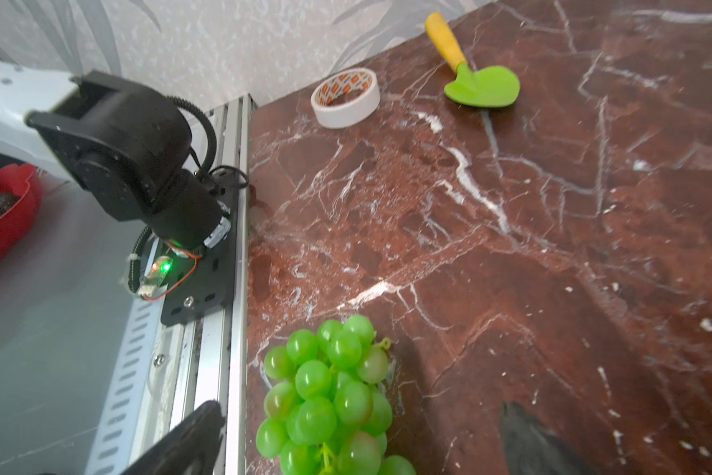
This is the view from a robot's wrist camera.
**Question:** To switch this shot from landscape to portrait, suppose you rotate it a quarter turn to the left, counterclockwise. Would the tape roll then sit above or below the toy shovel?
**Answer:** Below

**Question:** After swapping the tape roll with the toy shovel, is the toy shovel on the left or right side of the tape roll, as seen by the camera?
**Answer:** Left

